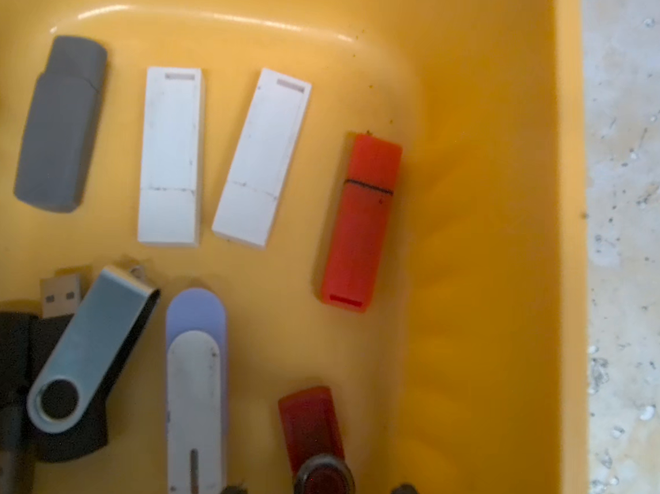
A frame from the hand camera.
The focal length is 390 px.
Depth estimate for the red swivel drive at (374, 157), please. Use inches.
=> ~5.3in
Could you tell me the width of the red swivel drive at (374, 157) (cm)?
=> ~1.7cm
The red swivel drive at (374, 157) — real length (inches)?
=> ~2.2in
